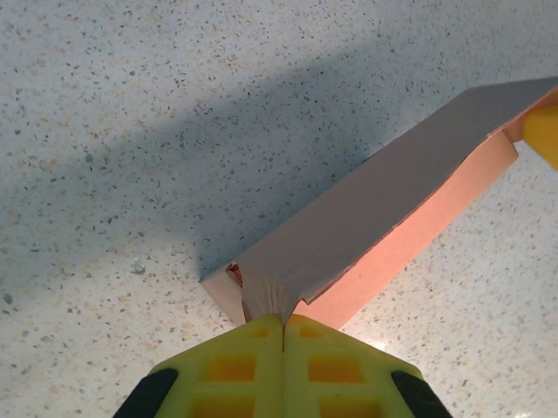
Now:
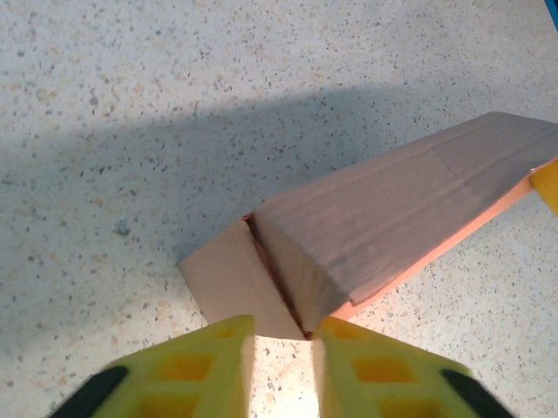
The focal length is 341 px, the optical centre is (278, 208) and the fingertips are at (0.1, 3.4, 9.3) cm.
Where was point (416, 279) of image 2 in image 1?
[424, 253]
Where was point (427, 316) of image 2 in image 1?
[439, 286]
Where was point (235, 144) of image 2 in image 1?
[225, 164]
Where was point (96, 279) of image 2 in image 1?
[126, 316]
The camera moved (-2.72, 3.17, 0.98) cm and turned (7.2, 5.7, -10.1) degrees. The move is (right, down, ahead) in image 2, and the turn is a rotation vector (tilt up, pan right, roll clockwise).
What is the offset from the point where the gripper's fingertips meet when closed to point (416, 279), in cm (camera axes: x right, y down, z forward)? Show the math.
In image 1: (424, 253)
Lens distortion: small
With the camera's turn undone = (424, 253) rotated by (-7.2, -5.7, 10.1) degrees = (375, 317)
Parallax in x = 375 - 416 = -41 px
Pixels from centre = 375 - 278 = 97 px
Depth = (focal length · move right - pixels from centre · move ahead) / parallax = (341 · (-2.72) - 97 · 0.98) / (-41) = (-927.52 - 95.06) / (-41) = -1022.58 / (-41) = 24.9 cm
Right of the camera = (x - centre x) · depth / focal length = (416 - 278) · 24.9 / 341 = 10.1 cm
Down from the camera = (y - centre y) · depth / focal length = (279 - 208) · 24.9 / 341 = 5.2 cm
Offset = (right, down, depth) - fingertips = (10.1, 5.2, 24.9) - (0.1, 3.4, 9.3) = (10.0, 1.8, 15.6) cm
Between the fingers? no
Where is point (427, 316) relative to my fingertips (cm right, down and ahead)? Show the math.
In image 1: (439, 286)
Lens distortion: small
With the camera's turn undone = (439, 286) rotated by (-7.2, -5.7, 10.1) degrees = (385, 353)
Parallax in x = 385 - 427 = -42 px
Pixels from centre = 385 - 278 = 107 px
Depth = (focal length · move right - pixels from centre · move ahead) / parallax = (341 · (-2.72) - 107 · 0.98) / (-42) = (-927.52 - 104.86) / (-42) = -1032.38 / (-42) = 24.6 cm
Right of the camera ≈ 10.8 cm
Down from the camera ≈ 7.9 cm
Offset = (right, down, depth) - fingertips = (10.8, 7.9, 24.6) - (0.1, 3.4, 9.3) = (10.7, 4.5, 15.3) cm
Between the fingers? no
